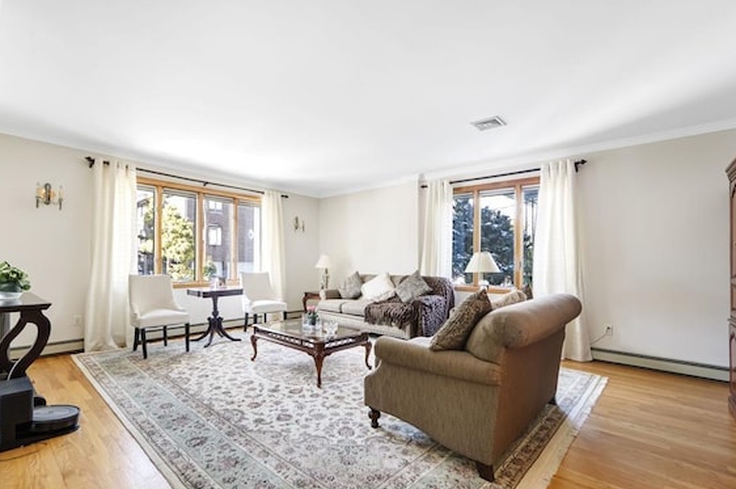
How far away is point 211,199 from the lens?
5686mm

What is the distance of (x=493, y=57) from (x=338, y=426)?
270cm

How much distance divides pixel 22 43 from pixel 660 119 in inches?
205

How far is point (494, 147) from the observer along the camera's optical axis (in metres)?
4.40

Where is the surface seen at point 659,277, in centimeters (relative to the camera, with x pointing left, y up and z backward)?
(-310, -36, -387)

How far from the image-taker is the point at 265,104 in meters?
3.17

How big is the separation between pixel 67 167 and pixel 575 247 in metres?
6.11

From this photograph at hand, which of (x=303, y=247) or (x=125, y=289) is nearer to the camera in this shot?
(x=125, y=289)

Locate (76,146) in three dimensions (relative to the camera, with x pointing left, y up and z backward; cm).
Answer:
(350, 117, -424)

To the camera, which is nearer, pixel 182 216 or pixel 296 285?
pixel 182 216

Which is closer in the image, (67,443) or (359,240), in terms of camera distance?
(67,443)

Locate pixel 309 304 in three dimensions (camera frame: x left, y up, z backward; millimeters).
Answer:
(988, -1024, -5954)

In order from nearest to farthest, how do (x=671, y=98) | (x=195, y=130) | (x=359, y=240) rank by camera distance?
1. (x=671, y=98)
2. (x=195, y=130)
3. (x=359, y=240)

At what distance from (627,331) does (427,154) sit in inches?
122

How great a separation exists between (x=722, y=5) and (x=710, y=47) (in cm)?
46

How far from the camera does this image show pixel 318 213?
7337mm

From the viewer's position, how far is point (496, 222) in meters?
5.14

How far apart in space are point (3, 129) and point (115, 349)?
268 centimetres

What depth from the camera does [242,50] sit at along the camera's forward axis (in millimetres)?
2375

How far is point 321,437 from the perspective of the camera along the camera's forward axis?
7.28 feet

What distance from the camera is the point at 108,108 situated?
323 cm

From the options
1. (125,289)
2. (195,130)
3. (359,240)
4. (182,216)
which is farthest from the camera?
(359,240)

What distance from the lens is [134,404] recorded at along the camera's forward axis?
2.67 meters
